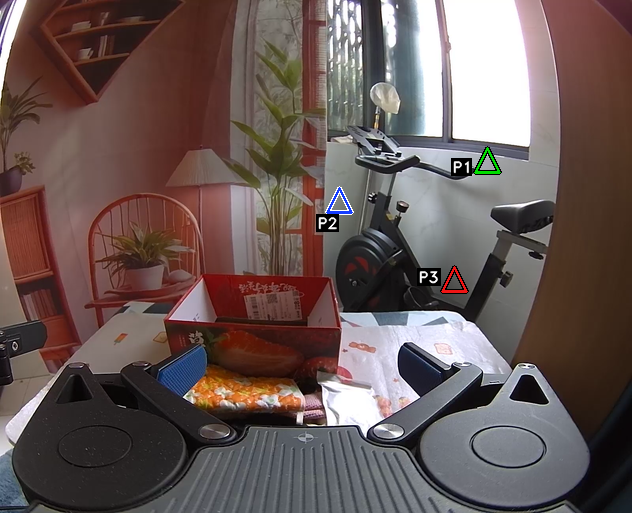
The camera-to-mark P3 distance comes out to 125 cm.
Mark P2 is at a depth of 158 cm.
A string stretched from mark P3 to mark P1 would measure 57 cm.
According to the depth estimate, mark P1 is 99 cm from the camera.
